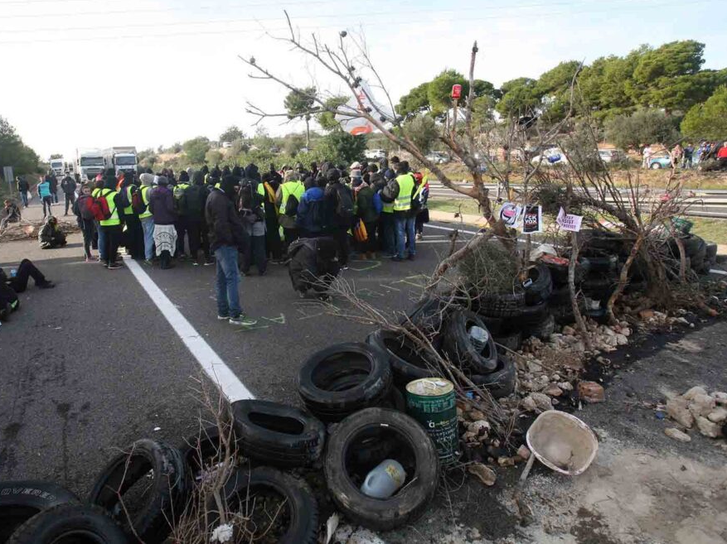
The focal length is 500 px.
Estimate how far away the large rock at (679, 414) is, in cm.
392.5
